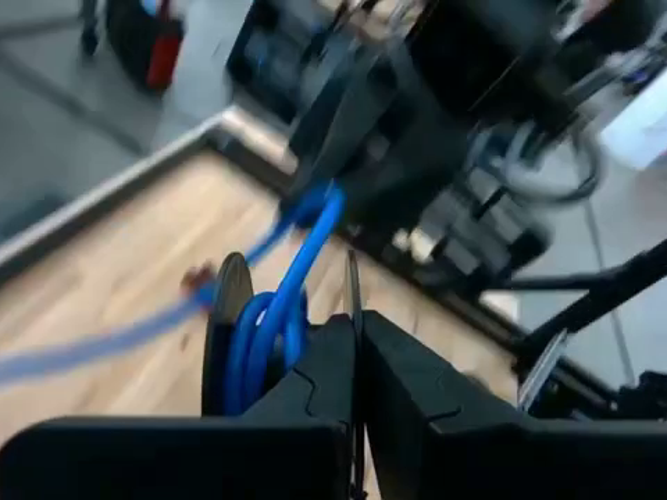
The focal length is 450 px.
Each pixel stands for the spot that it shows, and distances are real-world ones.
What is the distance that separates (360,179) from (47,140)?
1.919 m

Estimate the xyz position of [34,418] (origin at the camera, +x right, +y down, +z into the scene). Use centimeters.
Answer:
(-30.4, 17.2, 43.8)

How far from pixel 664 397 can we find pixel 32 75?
7.975ft

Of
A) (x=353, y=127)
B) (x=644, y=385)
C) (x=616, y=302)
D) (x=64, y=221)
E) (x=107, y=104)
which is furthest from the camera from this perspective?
(x=107, y=104)

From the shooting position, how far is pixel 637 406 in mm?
875

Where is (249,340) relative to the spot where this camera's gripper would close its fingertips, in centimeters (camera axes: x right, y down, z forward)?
(-2.9, 0.5, 1.4)

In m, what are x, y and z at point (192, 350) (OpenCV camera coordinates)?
(-0.182, 0.130, 0.571)

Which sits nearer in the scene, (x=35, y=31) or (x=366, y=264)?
(x=366, y=264)

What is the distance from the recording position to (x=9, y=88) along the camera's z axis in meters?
1.791

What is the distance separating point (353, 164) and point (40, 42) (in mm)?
2537

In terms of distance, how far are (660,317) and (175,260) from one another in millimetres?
3622

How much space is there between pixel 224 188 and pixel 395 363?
776 mm

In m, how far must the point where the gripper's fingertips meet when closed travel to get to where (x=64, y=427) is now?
0.080

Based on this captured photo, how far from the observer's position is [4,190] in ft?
4.831

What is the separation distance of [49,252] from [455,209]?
0.551 meters

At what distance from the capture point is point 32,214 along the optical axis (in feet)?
2.874

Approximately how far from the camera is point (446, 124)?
209 mm

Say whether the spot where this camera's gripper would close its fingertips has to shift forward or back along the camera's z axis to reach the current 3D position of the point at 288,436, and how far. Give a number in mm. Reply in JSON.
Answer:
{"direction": "back", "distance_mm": 75}

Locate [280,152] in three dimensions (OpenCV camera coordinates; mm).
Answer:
(-113, -205, 942)

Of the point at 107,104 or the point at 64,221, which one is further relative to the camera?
the point at 107,104

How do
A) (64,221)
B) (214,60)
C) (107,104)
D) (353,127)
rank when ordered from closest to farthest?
(353,127)
(64,221)
(107,104)
(214,60)

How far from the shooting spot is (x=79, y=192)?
162.0 cm

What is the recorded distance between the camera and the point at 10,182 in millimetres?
1504

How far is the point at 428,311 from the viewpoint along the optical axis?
84.7 cm

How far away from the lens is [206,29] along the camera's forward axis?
2.984 m

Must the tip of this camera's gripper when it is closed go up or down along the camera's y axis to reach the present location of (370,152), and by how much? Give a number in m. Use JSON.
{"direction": "up", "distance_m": 0.065}
